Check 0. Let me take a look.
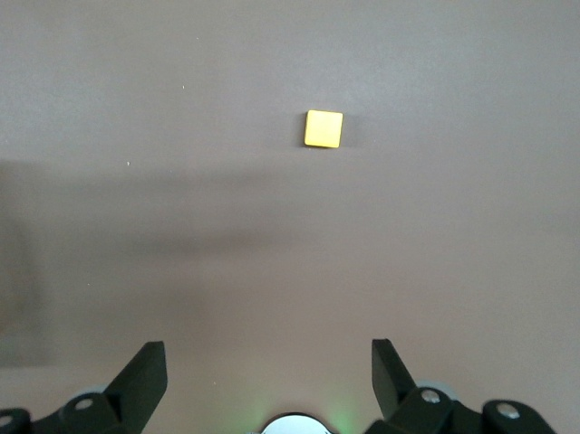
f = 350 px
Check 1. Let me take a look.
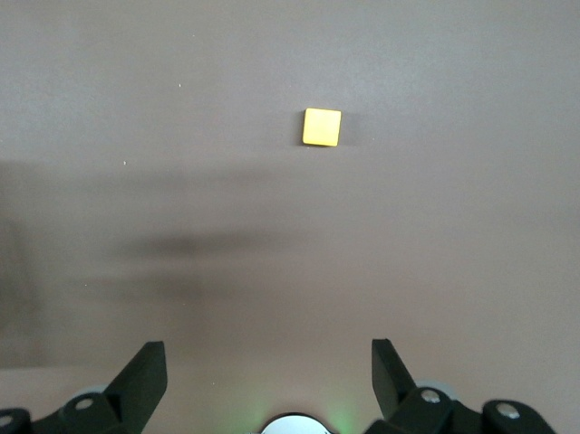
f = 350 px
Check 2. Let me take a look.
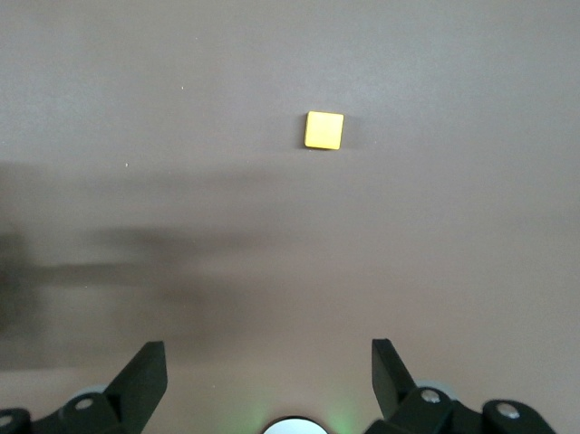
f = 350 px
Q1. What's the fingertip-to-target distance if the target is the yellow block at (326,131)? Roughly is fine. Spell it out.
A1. sixteen inches

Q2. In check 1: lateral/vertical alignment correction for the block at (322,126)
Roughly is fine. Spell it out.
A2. two inches right; six inches up

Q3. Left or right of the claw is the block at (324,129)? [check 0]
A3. right

